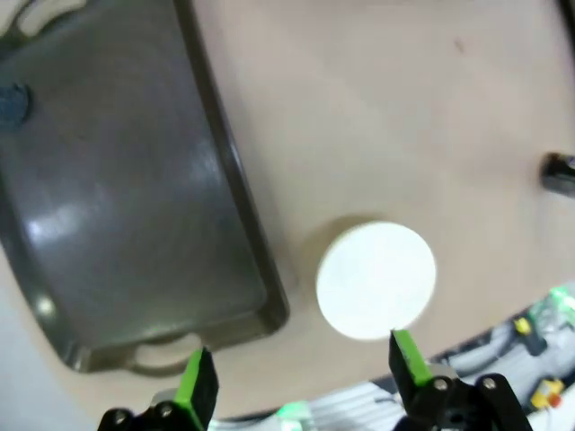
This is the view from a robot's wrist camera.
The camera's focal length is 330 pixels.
Behind the surface at (62, 140), at a greater camera distance, sits the surface at (320, 329), by 3.2 in.
The real-world distance between the surface at (320, 329) and the surface at (388, 56) is approximately 11.3 in.
Between the surface at (388, 56) and the surface at (411, 215), the one more in the foreground is the surface at (388, 56).
The range from the camera to the surface at (106, 91) is 9.9 in.
From the surface at (411, 215) to the surface at (62, 140) it is 14.0 in.
The range from the camera to the surface at (446, 241) is 12.9 in.
The vector from the surface at (80, 271) to the surface at (446, 241) has a length of 15.6 in.
The surface at (80, 271) sits 11.6 in from the camera.
